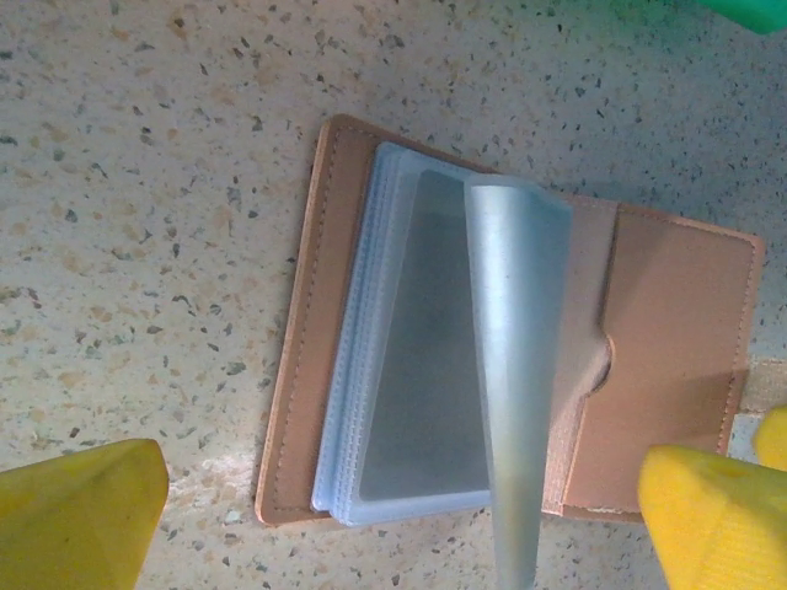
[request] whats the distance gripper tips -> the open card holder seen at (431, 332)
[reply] Approx. 4.5 centimeters
